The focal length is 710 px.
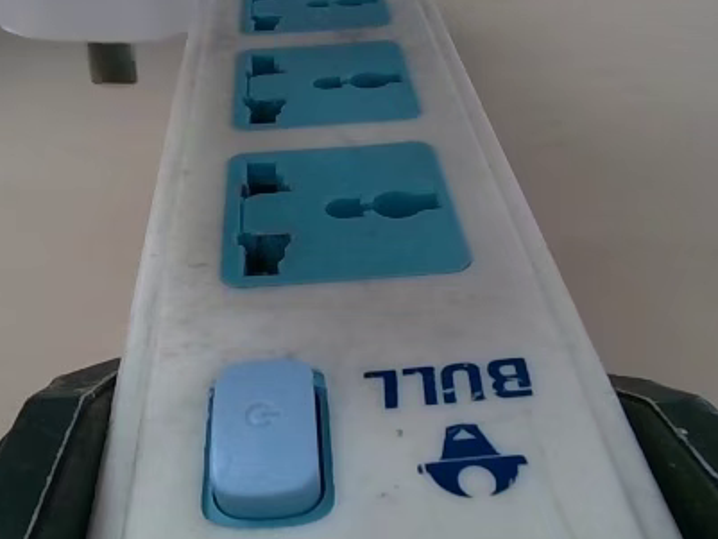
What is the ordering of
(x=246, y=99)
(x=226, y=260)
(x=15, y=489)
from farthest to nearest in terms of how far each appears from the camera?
(x=246, y=99)
(x=226, y=260)
(x=15, y=489)

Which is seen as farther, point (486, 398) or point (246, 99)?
point (246, 99)

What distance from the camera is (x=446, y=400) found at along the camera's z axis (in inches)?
2.87

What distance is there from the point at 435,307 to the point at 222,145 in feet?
0.161

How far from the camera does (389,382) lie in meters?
0.075

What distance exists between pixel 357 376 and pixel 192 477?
0.020m

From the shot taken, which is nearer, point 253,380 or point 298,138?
point 253,380

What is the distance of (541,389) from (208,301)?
1.54 inches

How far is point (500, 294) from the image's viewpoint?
0.280 ft

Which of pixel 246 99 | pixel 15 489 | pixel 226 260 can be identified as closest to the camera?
pixel 15 489

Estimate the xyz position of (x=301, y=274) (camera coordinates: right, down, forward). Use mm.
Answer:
(-7, 1, 88)

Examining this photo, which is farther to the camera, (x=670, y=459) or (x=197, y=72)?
(x=197, y=72)

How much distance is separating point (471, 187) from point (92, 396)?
0.061m

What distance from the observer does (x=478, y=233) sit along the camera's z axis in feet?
0.314

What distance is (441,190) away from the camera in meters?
0.104

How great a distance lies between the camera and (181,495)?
6.4 cm

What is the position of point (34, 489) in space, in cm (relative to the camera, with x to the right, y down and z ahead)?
(-2.9, 2.0, 6.0)

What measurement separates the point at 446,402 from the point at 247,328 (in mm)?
24

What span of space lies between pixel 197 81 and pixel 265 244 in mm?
51

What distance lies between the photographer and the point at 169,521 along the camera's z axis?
62mm

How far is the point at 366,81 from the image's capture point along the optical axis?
5.33 inches

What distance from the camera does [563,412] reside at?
0.237 feet

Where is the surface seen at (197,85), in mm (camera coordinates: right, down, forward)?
(-30, -34, 131)
